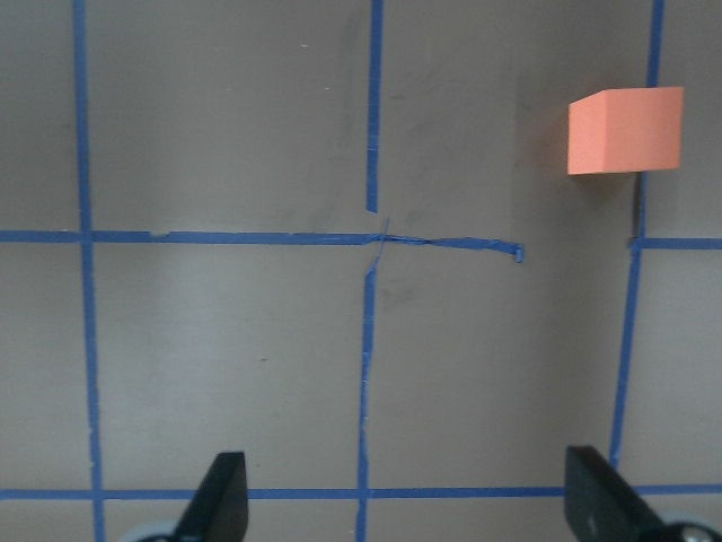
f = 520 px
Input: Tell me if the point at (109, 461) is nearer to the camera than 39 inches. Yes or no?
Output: Yes
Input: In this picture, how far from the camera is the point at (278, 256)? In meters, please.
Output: Somewhere near 0.454 meters.
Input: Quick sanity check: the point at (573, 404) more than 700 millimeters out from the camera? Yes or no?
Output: No
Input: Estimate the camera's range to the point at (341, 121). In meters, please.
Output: The point at (341, 121) sits about 0.439 meters away.
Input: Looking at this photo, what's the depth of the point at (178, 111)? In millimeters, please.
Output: Somewhere near 434 millimeters.
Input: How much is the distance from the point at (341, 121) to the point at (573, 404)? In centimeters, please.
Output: ~33.0 centimeters
